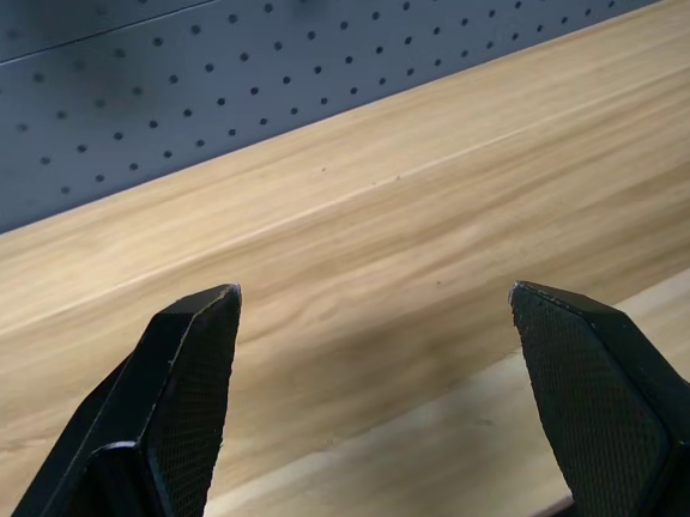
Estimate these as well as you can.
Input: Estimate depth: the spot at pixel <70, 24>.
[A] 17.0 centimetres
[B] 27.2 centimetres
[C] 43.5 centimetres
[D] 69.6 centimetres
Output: B
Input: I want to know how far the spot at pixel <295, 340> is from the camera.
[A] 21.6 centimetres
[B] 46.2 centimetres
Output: A
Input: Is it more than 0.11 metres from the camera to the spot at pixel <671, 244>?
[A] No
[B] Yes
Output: B
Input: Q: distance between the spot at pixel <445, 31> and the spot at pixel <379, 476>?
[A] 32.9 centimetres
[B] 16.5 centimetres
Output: A
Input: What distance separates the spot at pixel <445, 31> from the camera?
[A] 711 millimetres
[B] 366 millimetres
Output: B
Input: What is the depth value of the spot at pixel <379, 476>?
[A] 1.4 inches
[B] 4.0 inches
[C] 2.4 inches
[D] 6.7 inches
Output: D
